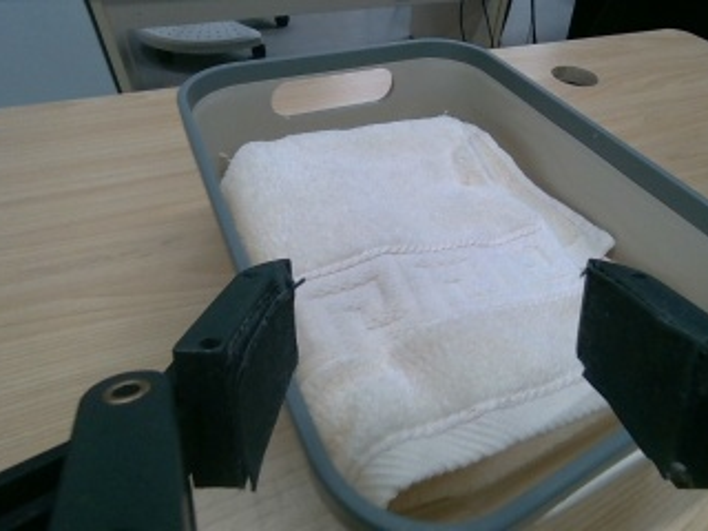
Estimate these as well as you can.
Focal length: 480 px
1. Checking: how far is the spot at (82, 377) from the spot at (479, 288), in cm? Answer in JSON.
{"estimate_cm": 19.2}
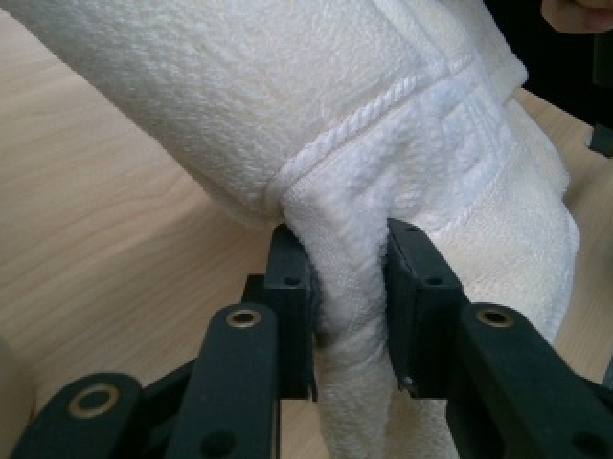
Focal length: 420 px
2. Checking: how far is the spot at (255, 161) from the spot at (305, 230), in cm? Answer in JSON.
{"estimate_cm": 1.8}
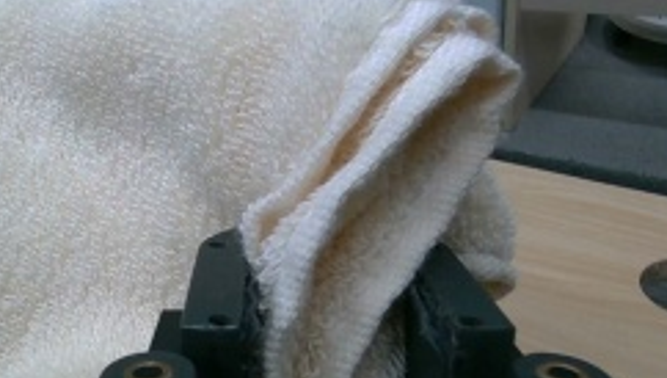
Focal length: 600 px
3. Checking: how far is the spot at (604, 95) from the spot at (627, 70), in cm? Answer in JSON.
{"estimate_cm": 14.4}
